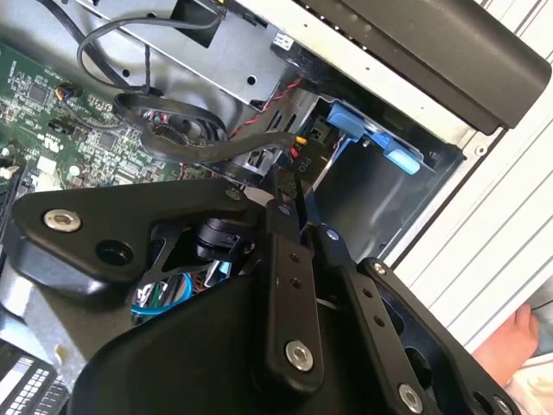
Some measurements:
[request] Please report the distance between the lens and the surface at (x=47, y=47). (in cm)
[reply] Somewhere near 26.1 cm.
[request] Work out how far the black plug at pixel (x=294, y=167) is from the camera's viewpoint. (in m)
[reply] Estimated at 0.158 m.
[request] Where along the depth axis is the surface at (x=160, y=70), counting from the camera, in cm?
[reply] The camera is 26.9 cm from the surface at (x=160, y=70).
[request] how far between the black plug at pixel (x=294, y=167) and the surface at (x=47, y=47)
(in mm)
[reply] 236 mm
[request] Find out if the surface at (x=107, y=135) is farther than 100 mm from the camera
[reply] yes
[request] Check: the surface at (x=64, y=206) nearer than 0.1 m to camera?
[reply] yes
